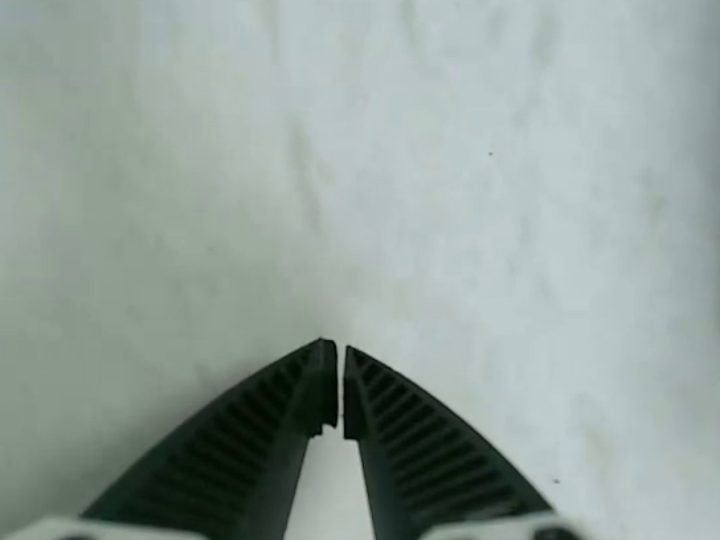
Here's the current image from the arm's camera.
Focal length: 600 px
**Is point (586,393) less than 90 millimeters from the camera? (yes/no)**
No

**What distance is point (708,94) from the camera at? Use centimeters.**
14.6 centimeters

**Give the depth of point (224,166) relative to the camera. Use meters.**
0.138 meters

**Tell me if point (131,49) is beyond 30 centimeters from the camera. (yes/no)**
No

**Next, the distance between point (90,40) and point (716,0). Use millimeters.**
152 millimeters

